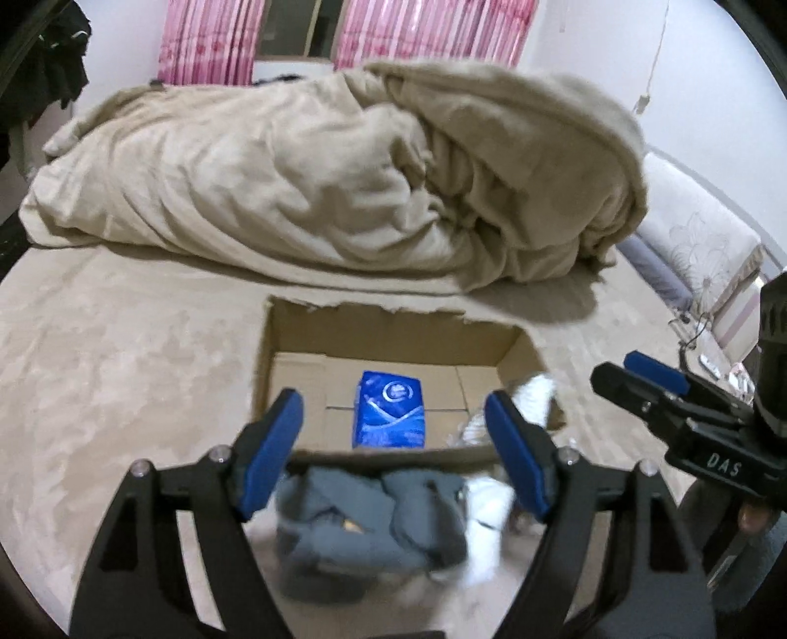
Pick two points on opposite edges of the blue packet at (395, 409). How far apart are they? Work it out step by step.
Real span ≈ 5.9 cm
Endpoints: (354, 409), (424, 409)
Span in the image = 424 − 354 = 70 px
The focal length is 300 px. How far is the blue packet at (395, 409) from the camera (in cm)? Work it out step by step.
Distance from the camera = focal length × real span / span in the image = 300 × 5.9 / 70 = 25.3 cm
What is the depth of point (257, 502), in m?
0.068
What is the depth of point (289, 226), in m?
0.322
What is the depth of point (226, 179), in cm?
29.0
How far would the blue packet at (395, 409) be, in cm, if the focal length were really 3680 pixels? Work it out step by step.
Distance from the camera = focal length × real span / span in the image = 3680 × 5.9 / 70 = 310.2 cm
